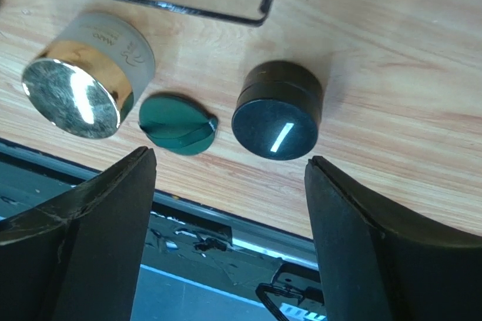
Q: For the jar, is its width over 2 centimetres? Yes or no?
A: Yes
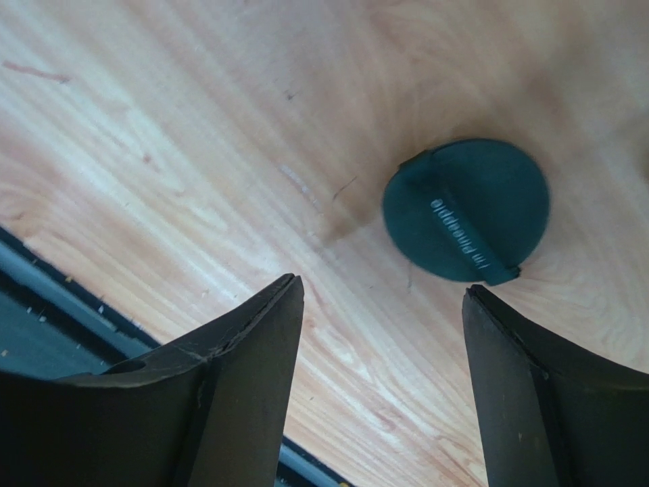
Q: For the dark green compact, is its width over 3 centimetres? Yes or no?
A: Yes
